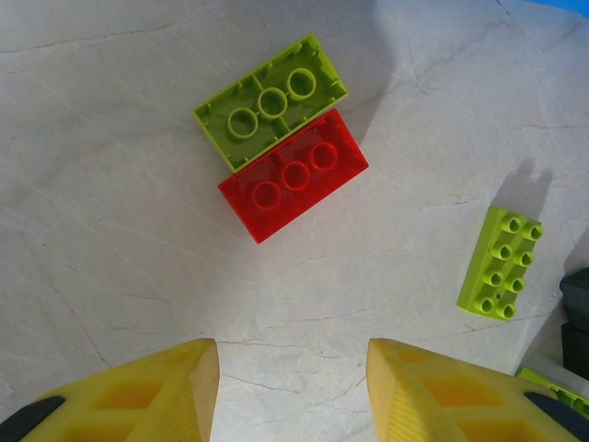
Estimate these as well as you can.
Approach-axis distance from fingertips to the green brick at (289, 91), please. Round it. Approximately 10 cm.
